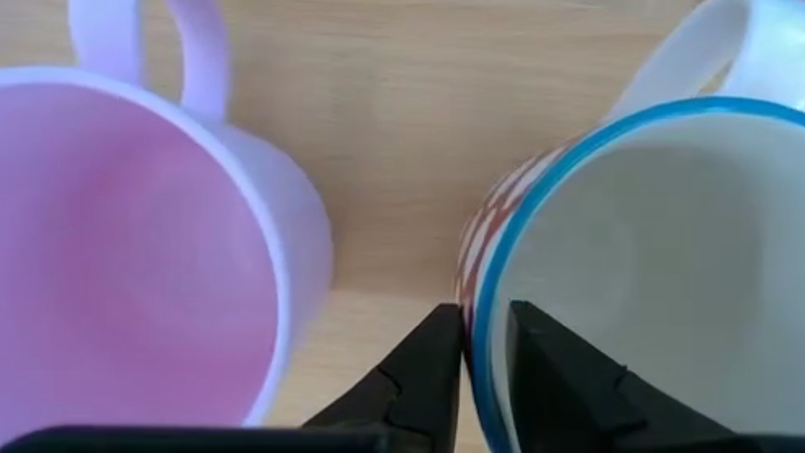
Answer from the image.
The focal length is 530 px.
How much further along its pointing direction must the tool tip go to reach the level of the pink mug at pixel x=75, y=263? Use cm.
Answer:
Looks like 4 cm.
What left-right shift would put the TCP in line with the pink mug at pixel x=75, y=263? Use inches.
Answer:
That's 4 in to the left.
